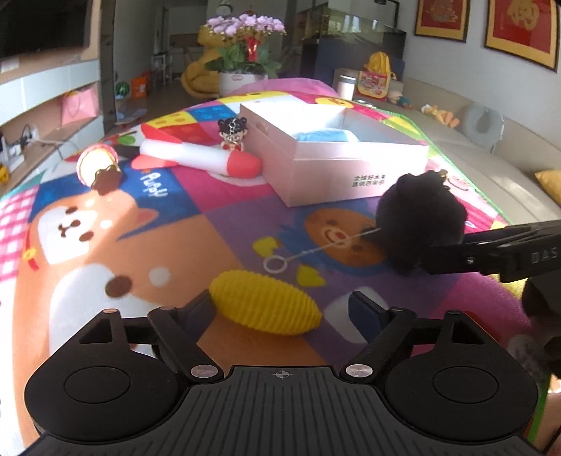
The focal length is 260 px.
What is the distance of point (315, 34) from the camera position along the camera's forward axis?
1.955 metres

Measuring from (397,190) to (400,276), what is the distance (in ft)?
0.230

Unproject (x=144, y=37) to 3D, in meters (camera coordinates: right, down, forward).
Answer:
(-2.463, -3.528, 3.285)

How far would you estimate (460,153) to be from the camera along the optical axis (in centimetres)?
104.6

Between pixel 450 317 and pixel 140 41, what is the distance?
5.179 metres

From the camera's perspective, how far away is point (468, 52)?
4.392ft

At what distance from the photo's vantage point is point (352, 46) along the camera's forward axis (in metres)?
1.893

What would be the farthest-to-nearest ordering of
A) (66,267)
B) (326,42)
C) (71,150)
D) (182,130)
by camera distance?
(326,42)
(71,150)
(182,130)
(66,267)

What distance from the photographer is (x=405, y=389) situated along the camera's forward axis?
5.0 centimetres

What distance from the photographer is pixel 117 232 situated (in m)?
0.206

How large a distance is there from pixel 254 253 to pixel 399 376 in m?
0.159

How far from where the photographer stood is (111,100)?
1940mm

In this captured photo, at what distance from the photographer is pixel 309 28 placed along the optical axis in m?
2.054

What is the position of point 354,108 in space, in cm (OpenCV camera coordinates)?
(20.4, -34.1, 65.1)

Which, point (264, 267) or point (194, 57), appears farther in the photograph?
point (194, 57)

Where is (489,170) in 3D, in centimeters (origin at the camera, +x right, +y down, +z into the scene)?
(98.4, -29.0, 92.2)

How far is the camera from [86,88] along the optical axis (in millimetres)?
1428

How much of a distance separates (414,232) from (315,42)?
2.465 metres

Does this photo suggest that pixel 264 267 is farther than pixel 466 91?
No

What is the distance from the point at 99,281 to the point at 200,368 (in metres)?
0.151

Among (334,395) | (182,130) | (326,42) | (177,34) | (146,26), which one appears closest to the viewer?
(334,395)

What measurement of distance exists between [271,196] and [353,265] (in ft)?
0.379

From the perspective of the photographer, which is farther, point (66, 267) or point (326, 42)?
point (326, 42)
